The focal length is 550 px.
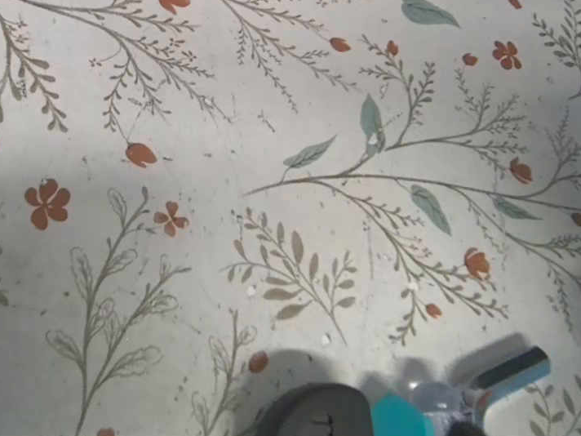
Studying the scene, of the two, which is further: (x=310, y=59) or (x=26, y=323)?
(x=310, y=59)

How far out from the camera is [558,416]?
0.247 m

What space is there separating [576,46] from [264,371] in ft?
0.788

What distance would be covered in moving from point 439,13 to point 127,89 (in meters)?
0.168

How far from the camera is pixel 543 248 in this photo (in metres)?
0.270

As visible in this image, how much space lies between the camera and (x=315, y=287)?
0.724 feet

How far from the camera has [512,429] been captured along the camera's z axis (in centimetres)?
23.8

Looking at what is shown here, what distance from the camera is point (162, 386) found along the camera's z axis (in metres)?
0.187

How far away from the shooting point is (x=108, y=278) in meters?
0.188

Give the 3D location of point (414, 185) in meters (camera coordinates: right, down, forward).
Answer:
(0.050, -0.014, 0.254)

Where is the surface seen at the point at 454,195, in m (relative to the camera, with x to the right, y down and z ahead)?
(0.067, -0.011, 0.261)

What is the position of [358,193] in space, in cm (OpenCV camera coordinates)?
(2.6, -1.0, 24.1)

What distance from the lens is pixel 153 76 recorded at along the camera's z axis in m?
0.217

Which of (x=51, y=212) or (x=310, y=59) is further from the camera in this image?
(x=310, y=59)

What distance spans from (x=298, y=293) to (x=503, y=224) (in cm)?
10.2

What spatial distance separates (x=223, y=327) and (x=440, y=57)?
16.7 cm

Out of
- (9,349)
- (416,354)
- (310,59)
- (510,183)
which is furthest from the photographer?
(510,183)

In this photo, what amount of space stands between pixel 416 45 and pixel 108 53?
150 mm

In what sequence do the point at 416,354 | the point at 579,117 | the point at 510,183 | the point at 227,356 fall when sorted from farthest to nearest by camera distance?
the point at 579,117, the point at 510,183, the point at 416,354, the point at 227,356

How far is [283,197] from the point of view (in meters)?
0.226

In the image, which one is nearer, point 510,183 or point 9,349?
point 9,349

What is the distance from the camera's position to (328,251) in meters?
0.228

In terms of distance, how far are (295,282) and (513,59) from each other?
0.555 ft
